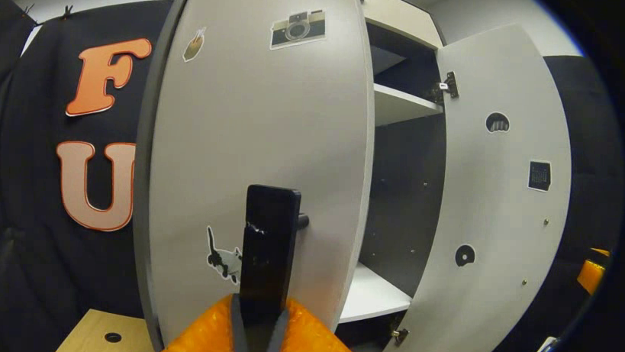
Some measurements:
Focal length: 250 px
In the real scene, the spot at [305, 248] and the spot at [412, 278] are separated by 24.6 centimeters, point to point.
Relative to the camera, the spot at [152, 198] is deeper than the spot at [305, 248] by 3.1 centimeters.
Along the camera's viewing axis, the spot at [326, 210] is 12.7 centimeters out.
